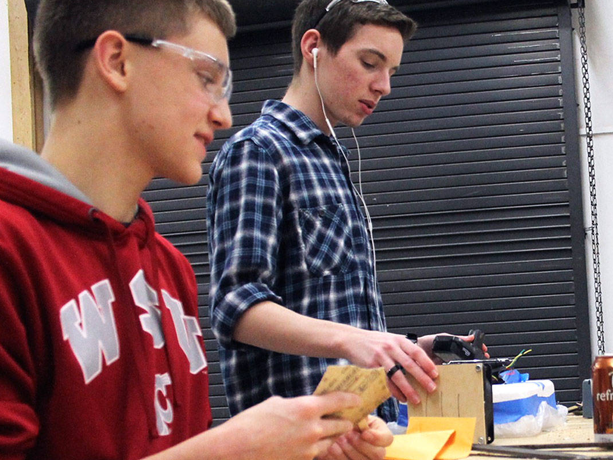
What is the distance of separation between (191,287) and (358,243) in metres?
0.54

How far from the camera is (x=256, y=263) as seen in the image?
156 centimetres

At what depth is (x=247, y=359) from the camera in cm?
164

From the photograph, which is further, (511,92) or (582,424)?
(511,92)

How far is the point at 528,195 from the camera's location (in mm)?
4151

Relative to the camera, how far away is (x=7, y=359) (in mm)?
842

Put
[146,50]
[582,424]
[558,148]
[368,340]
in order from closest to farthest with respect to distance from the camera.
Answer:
[146,50] < [368,340] < [582,424] < [558,148]

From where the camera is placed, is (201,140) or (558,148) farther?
(558,148)

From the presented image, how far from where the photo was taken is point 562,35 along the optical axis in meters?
4.18

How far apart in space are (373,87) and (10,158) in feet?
3.33

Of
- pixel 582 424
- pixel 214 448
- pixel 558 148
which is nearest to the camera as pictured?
pixel 214 448

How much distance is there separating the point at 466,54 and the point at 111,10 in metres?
3.41

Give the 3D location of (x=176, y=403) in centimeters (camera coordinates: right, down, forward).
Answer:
(-18, 24, 113)

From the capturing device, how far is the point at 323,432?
3.17 ft

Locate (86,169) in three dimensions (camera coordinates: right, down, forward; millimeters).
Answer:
(-293, -81, 1075)

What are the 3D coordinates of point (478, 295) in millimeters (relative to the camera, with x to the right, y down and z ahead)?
(890, 337, 4165)

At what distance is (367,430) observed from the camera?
1224 mm

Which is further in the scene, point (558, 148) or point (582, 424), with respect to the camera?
point (558, 148)

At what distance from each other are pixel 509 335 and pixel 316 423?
3309 mm

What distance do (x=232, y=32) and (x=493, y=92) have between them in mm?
3170

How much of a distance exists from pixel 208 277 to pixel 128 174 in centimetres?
352

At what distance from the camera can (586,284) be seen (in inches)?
159

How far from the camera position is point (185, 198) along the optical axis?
462cm
